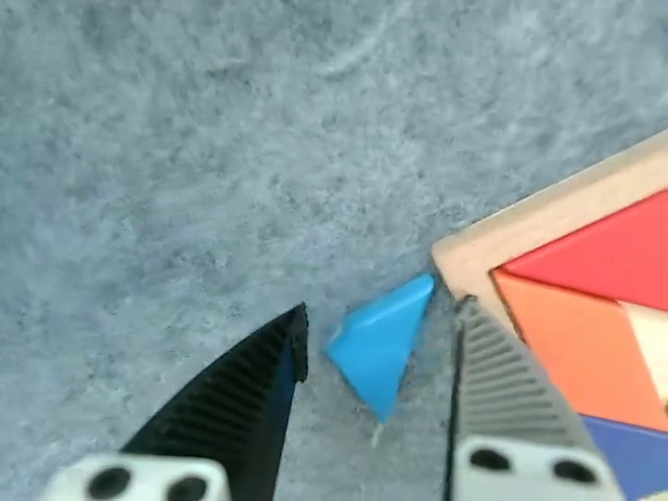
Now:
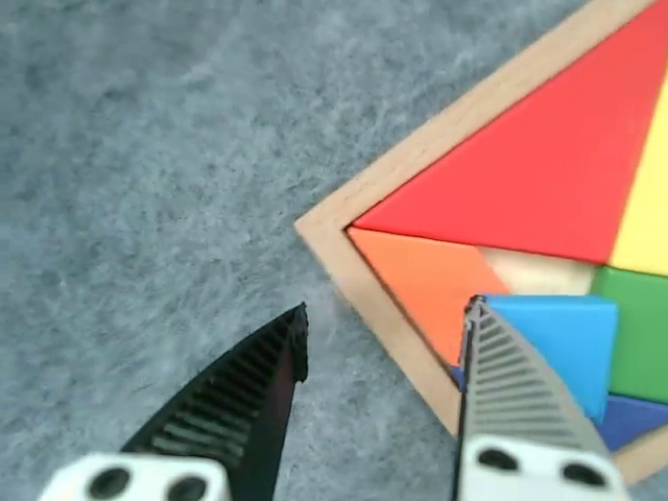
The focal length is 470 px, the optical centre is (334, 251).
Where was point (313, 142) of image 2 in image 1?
[466, 165]
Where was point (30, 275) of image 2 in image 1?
[78, 282]
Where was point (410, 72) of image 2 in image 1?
[601, 101]
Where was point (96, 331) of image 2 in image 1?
[162, 346]
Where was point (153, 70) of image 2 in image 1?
[281, 49]
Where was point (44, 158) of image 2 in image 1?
[108, 143]
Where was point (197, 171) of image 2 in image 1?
[319, 183]
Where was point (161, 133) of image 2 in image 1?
[278, 131]
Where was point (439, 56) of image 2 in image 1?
[637, 88]
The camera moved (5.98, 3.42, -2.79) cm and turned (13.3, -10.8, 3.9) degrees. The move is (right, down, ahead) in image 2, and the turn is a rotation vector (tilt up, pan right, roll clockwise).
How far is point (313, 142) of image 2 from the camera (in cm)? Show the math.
Match in image 1: (466, 165)
Lens distortion: small
With the camera's turn undone = (466, 165) rotated by (-13.3, 10.8, -3.9) degrees = (562, 261)
Disparity in x = 562 − 313 = 249 px
Pixels from centre = 562 − 334 = 228 px
Depth = (focal length × move right − pixels from centre × move ahead) / disparity = (470 × 5.98 − 228 × (-2.79)) / 249 = (2810.6 − (-636.12)) / 249 = 3446.72 / 249 = 13.8 cm
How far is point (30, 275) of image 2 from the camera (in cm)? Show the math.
Match in image 1: (78, 282)
Lens distortion: small
With the camera's turn undone = (78, 282) rotated by (-13.3, 10.8, -3.9) degrees = (181, 403)
Disparity in x = 181 − 30 = 151 px
Pixels from centre = 181 − 334 = -153 px
Depth = (focal length × move right − pixels from centre × move ahead) / disparity = (470 × 5.98 − (-153) × (-2.79)) / 151 = (2810.6 − 426.87) / 151 = 2383.73 / 151 = 15.8 cm
